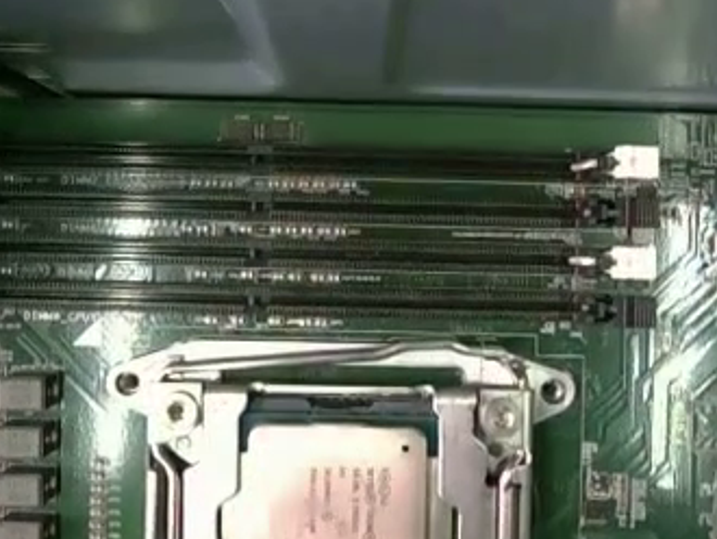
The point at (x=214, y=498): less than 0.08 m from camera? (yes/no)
no
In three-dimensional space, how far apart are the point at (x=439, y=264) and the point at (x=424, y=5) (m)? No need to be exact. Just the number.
0.08
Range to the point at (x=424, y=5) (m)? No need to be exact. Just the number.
0.12
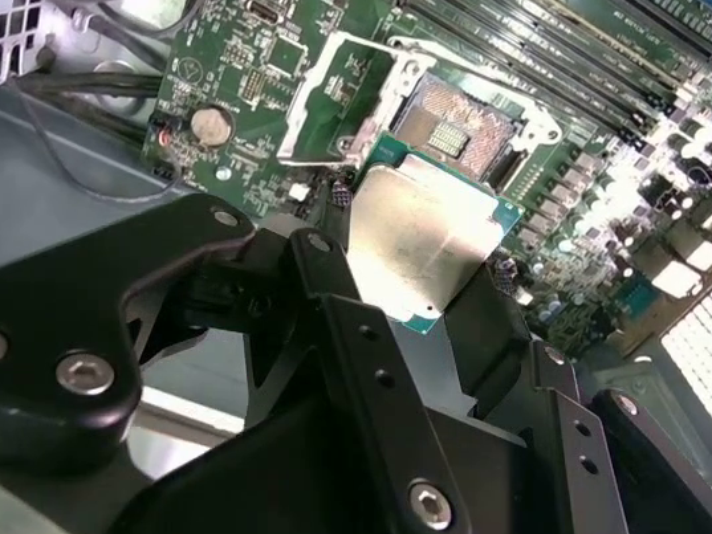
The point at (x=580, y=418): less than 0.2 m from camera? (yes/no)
yes
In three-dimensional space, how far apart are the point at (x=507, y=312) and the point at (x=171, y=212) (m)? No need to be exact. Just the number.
0.08
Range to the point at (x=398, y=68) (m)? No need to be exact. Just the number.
0.25
